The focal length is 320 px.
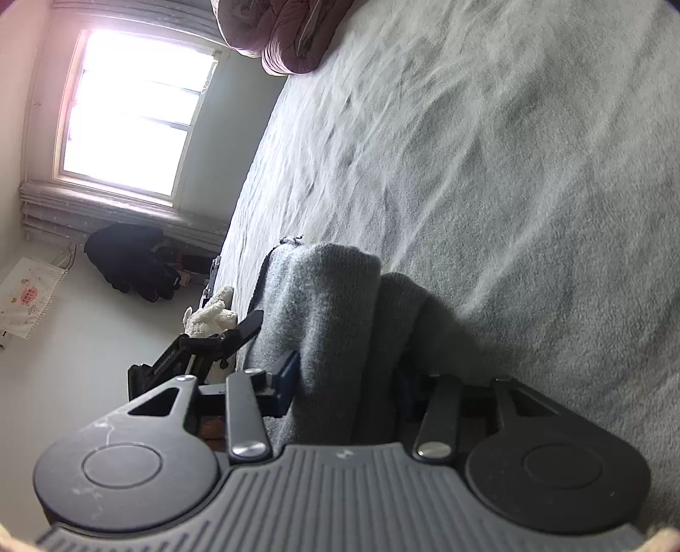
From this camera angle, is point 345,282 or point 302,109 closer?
point 345,282

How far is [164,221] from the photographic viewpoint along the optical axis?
7.463ft

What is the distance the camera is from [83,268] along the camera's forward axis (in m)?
2.09

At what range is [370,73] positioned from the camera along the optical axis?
0.906 ft

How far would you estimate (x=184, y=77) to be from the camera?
1.86 m

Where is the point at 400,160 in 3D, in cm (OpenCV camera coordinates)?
(3.8, -8.0, 19.5)

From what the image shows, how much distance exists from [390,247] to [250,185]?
104.9 centimetres

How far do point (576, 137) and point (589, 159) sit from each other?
0.040 feet

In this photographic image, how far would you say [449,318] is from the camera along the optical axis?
128 millimetres

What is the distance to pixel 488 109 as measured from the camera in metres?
0.13

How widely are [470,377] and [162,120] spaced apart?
9.086 ft

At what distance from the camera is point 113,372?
1.69 metres

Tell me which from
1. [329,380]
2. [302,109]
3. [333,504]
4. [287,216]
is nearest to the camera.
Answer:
[333,504]

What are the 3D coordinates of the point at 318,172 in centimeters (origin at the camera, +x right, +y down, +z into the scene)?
(-2.8, -12.8, 35.6)

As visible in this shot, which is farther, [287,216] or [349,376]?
[287,216]

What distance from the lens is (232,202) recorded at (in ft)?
8.11

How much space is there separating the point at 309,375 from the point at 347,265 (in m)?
0.04

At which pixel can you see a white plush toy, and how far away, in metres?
[210, 320], 0.588 metres

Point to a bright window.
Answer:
[132,110]
